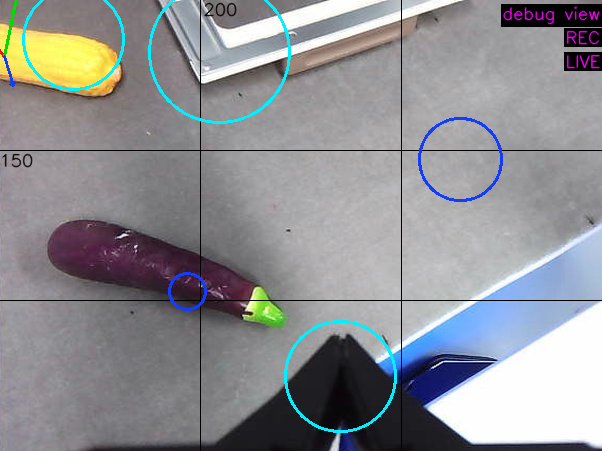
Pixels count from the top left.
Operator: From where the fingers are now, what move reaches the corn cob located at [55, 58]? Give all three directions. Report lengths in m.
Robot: left: 0.221, up: 0.083, forward: 0.296
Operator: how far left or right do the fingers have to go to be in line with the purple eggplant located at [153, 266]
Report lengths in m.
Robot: left: 0.125
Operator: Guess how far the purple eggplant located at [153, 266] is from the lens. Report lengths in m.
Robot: 0.320
